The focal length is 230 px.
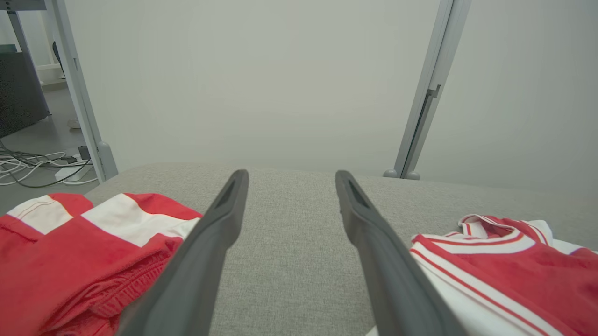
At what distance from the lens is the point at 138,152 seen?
76.2 centimetres

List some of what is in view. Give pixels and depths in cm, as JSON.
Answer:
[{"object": "red garment", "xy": [70, 243], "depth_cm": 19.2}, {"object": "jersey", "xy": [504, 270], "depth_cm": 18.2}]

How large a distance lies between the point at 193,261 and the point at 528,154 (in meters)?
0.927

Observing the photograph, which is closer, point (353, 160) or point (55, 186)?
point (353, 160)

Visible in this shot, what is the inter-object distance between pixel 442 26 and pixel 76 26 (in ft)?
3.167

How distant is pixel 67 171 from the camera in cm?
99.1

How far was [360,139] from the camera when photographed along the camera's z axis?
67.8 cm

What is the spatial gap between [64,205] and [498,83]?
901 mm

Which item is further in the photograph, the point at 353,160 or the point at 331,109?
the point at 353,160

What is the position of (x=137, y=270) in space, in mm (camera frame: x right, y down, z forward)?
(-124, 85, 172)

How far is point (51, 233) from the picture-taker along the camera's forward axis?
196 millimetres

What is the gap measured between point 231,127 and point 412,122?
53.0 centimetres

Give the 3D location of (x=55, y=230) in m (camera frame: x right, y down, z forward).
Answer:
(-0.222, 0.064, 0.198)

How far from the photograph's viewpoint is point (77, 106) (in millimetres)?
756

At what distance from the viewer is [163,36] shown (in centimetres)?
59.4

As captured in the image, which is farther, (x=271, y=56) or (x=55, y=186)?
(x=55, y=186)

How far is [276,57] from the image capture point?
59.6cm

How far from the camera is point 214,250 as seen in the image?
70mm
